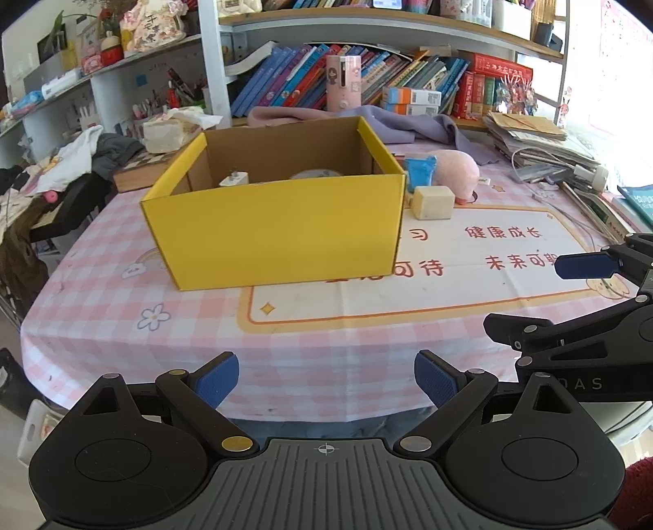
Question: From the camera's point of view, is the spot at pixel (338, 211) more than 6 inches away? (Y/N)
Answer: Y.

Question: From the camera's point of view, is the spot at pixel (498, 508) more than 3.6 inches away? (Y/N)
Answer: N.

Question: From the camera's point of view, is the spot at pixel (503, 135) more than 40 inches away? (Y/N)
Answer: N.

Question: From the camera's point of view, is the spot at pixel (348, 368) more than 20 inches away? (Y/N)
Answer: N.

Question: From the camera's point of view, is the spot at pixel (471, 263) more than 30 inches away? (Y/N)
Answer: N.

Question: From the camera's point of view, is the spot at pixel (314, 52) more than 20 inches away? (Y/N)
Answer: Y.

